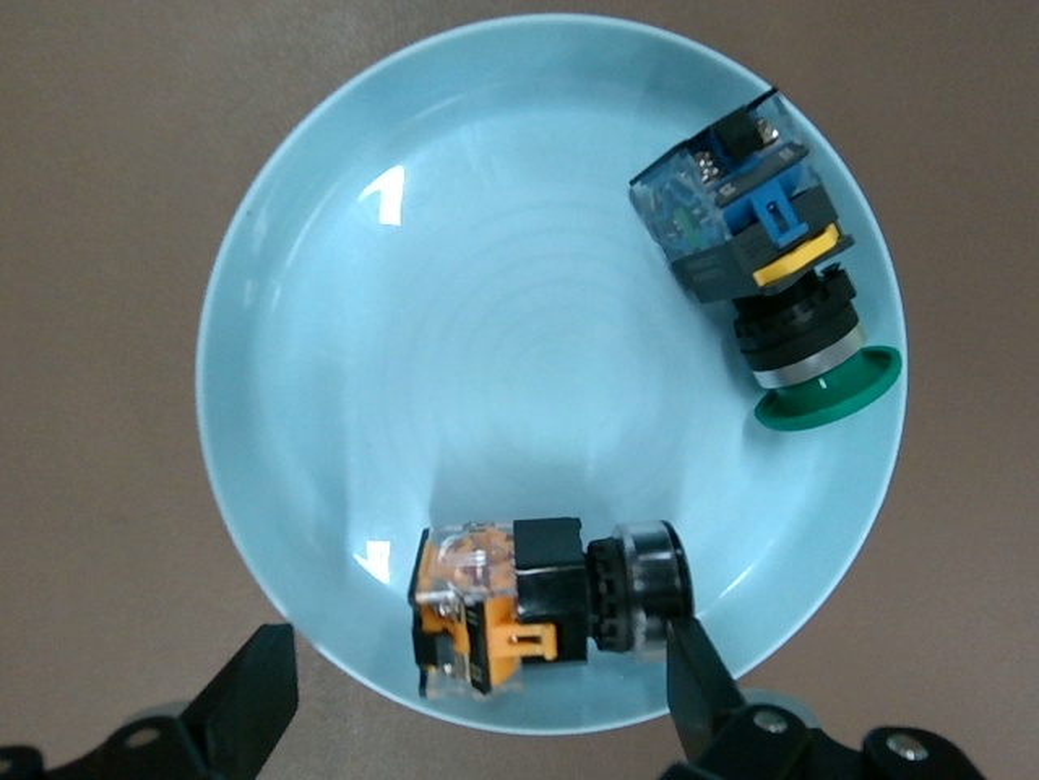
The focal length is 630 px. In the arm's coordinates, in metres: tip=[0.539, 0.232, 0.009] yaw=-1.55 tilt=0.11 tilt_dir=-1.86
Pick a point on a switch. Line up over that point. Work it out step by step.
Switch: pixel (536, 606)
Where the gripper would land: (485, 634)
Error right in the picture ≈ 0.012 m
Error up in the picture ≈ 0.015 m
Picture right, in the arm's axes = (cos(yaw), sin(yaw)) = (cos(-1.55), sin(-1.55)) = (0.021, -1.000)
Picture up, in the arm's axes = (-sin(yaw), cos(yaw)) = (1.000, 0.021)
Move = error right × picture right + error up × picture up = 0.012 × (0.021, -1.000) + 0.015 × (1.000, 0.021) = (0.015, -0.012) m
New position = tip + move = (0.539, 0.232) + (0.015, -0.012) = (0.554, 0.220) m
Distance to move = √(0.015² + (-0.012)²) = 0.019 m
Lined up before moving (within 0.02 m)? 0.019 < 0.02, so yes
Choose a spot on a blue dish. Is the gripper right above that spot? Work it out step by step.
Blue dish: pixel (536, 325)
Where the gripper would land: (485, 634)
Error right in the picture ≈ 0.018 m
Error up in the picture ≈ 0.080 m
Picture right, in the arm's axes = (cos(yaw), sin(yaw)) = (cos(-1.55), sin(-1.55)) = (0.021, -1.000)
Picture up, in the arm's axes = (-sin(yaw), cos(yaw)) = (1.000, 0.021)
Move = error right × picture right + error up × picture up = 0.018 × (0.021, -1.000) + 0.080 × (1.000, 0.021) = (0.080, -0.016) m
New position = tip + move = (0.539, 0.232) + (0.080, -0.016) = (0.619, 0.216) m
Distance to move = √(0.080² + (-0.016)²) = 0.082 m
Lined up (within 0.02 m)? 0.082 ≥ 0.02, so no
